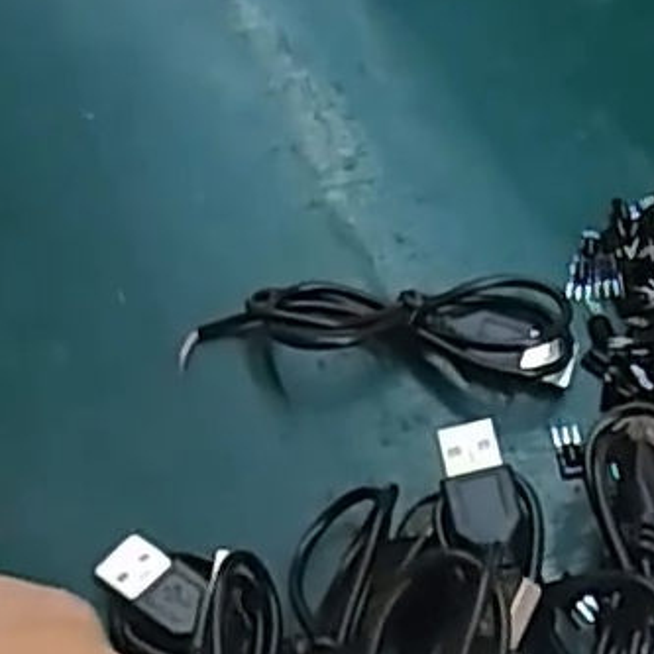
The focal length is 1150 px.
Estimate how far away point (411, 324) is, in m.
0.276
